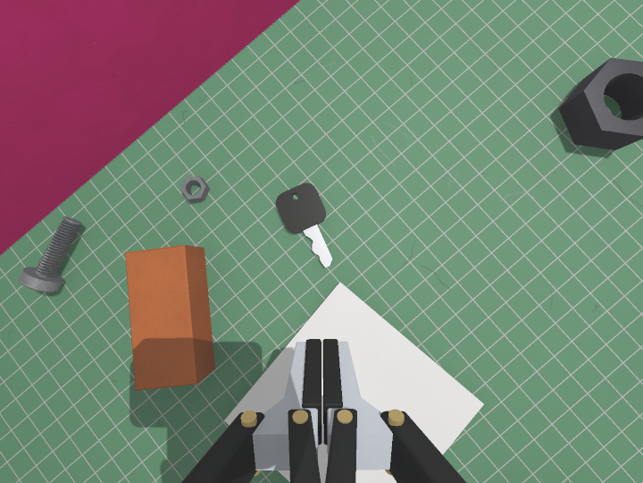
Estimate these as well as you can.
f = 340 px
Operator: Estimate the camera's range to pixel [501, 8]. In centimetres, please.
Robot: Approximately 20.0 centimetres
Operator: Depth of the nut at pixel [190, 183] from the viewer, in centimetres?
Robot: Approximately 19.9 centimetres
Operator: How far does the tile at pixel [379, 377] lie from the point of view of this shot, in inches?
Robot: Approximately 7.3 inches
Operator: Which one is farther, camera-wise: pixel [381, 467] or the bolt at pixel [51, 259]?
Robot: The bolt at pixel [51, 259]
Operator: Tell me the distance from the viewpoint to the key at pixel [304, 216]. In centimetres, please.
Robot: Approximately 19.4 centimetres
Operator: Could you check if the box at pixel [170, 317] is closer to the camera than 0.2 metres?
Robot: Yes
